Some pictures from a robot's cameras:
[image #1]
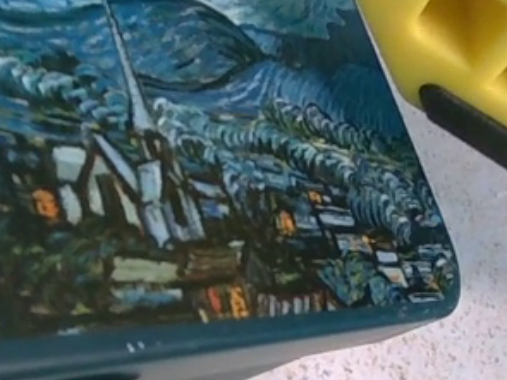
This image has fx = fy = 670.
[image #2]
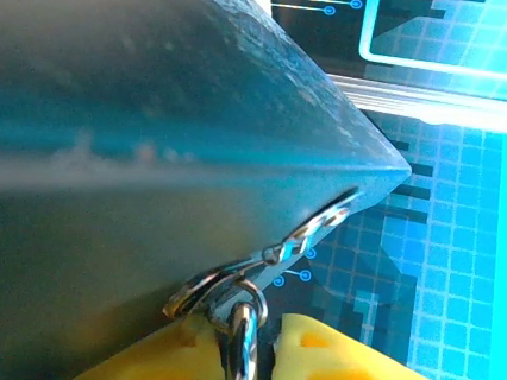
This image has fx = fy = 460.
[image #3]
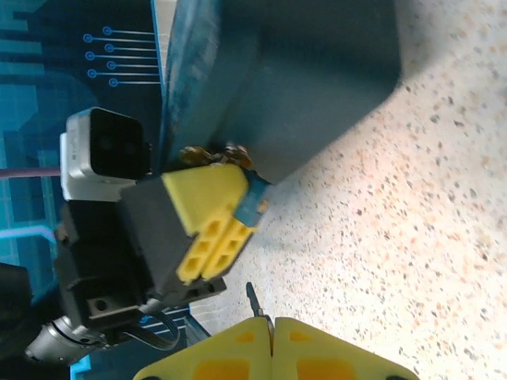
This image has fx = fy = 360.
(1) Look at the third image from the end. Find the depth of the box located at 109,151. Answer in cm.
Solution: approx. 7 centimeters
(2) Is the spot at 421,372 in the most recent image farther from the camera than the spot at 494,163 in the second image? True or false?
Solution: false
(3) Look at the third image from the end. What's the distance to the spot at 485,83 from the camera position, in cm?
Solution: approx. 9 centimeters
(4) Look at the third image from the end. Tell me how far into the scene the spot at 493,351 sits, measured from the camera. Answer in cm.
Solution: approx. 32 centimeters
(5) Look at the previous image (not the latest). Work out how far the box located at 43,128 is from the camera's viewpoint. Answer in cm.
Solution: approx. 4 centimeters
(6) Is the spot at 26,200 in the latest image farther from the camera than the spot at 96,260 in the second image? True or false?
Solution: true
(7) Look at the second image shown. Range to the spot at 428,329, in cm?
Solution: approx. 69 centimeters
